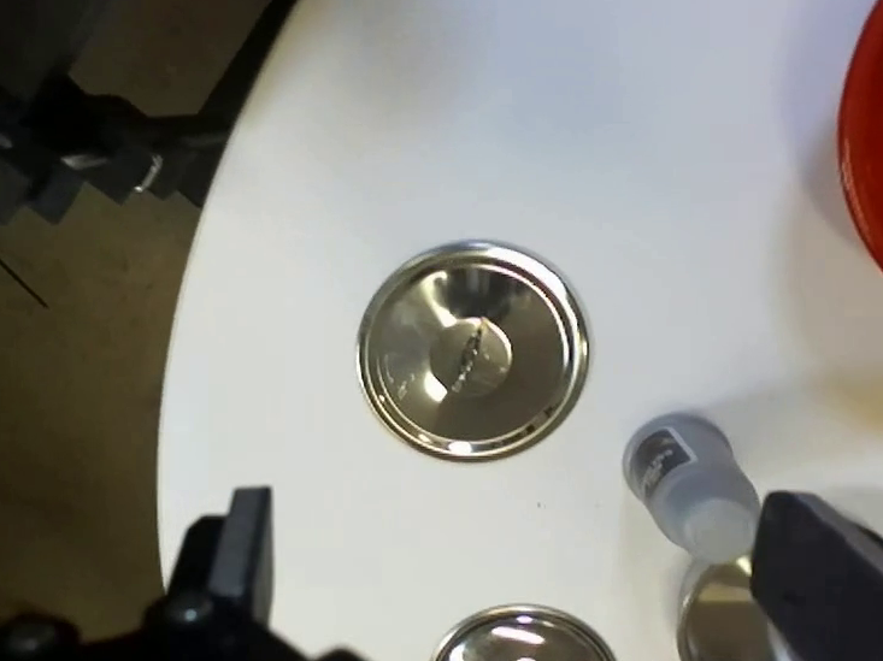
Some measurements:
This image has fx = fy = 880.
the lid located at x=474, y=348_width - 9.9 centimetres
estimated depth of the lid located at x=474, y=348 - 38.7 centimetres
